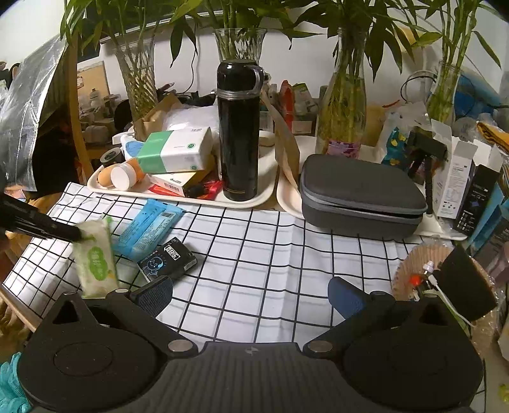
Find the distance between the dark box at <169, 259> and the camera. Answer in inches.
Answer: 12.3
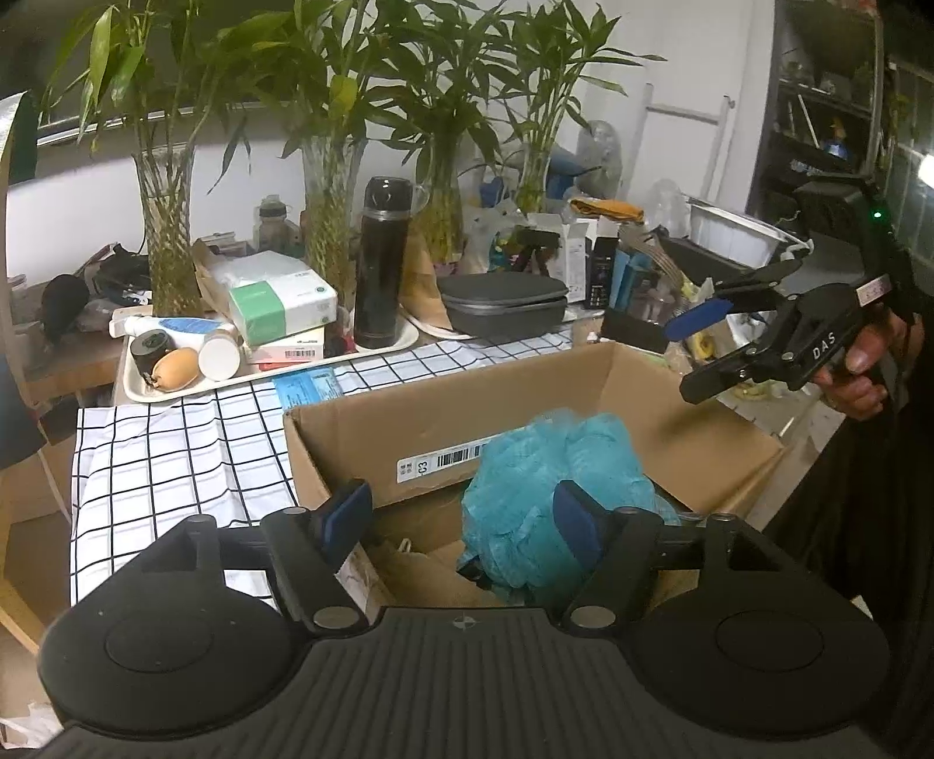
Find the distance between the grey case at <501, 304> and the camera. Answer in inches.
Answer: 24.8
